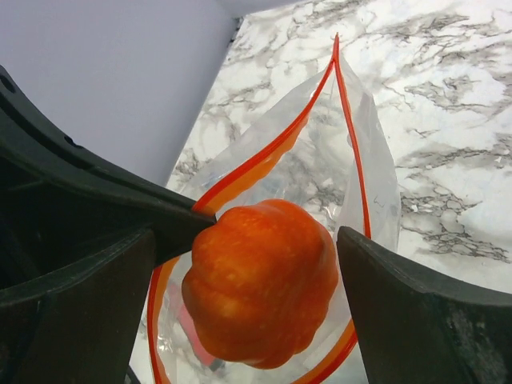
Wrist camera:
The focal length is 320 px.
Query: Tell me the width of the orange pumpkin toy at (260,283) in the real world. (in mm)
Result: Around 72 mm.
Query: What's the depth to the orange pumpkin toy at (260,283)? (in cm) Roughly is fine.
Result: Around 13 cm.
